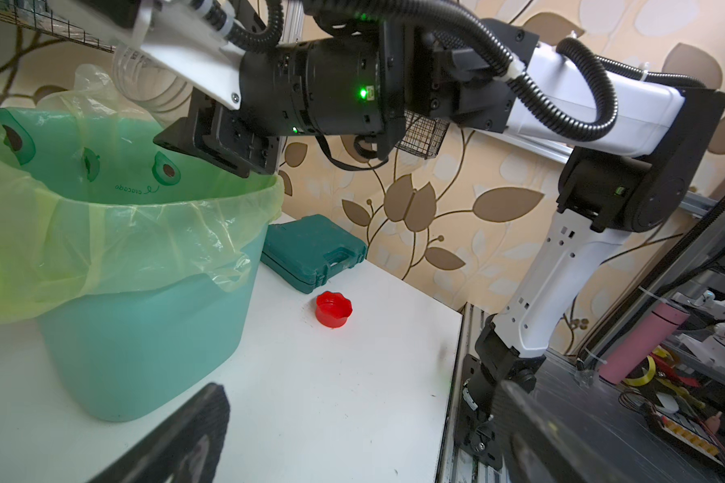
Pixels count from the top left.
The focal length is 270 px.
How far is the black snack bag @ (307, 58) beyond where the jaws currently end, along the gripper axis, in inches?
Black snack bag not found.
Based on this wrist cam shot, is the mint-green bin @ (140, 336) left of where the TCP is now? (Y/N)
Y.
